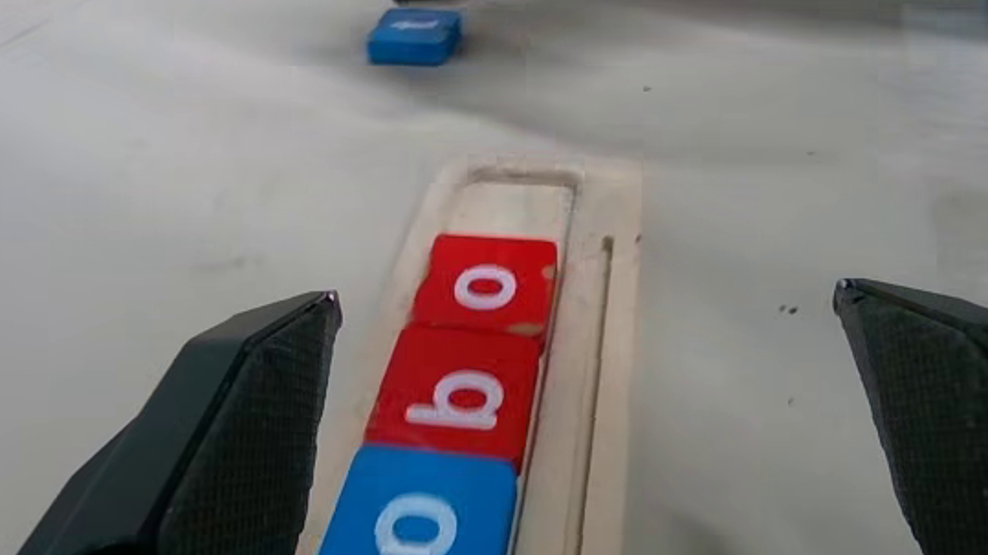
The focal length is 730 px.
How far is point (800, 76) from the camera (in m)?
0.241
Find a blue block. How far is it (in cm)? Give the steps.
Location: (413, 550)
Endpoints: (330, 525), (506, 549)
Apparent size = √((506 − 330)² + (549 − 525)²) = 178 px
Real size ≈ 2.8 cm
Depth = focal length × real size ÷ apparent size = 730 × 2.8 ÷ 178 = 11.5 cm
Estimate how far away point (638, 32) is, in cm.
26.3
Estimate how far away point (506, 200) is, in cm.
19.1
